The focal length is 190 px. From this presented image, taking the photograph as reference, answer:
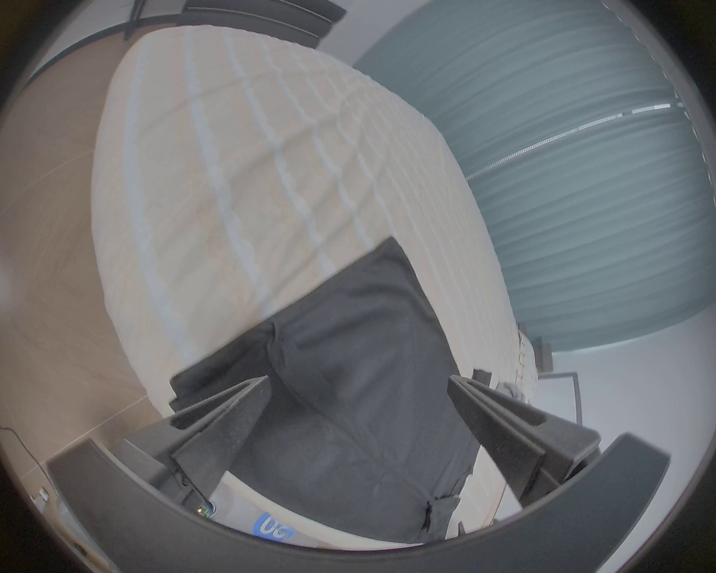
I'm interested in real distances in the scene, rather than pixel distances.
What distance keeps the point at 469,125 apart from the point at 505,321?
1.45 metres

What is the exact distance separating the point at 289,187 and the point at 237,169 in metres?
0.06

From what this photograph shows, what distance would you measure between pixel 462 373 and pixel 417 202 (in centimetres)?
39.5

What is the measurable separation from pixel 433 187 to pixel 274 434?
627 millimetres

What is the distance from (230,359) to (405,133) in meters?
0.69

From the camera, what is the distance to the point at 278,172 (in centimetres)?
18.6

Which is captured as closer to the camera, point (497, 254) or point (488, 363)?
point (488, 363)

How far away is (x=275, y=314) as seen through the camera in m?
0.16

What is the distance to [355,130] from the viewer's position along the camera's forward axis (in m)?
0.31

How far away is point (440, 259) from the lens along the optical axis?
40.5 centimetres

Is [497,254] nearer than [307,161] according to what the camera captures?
No

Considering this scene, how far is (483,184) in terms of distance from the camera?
1.24m

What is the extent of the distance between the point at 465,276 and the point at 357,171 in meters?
0.41

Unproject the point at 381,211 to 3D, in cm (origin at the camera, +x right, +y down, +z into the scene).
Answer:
(3.8, -12.0, 29.5)

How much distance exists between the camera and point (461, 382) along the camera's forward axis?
0.253ft

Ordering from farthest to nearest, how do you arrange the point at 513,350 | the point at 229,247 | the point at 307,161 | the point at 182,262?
the point at 513,350 → the point at 307,161 → the point at 229,247 → the point at 182,262

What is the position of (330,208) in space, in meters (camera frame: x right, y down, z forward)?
(-0.033, -0.096, 0.226)

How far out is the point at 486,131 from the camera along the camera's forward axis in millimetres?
1037

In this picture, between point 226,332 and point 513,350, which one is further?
point 513,350

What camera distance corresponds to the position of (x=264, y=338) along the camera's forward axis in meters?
0.14

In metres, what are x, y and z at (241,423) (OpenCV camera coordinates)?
(-0.049, 0.058, 0.063)

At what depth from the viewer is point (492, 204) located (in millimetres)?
1257

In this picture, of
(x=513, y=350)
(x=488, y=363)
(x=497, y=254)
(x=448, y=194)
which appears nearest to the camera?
(x=488, y=363)
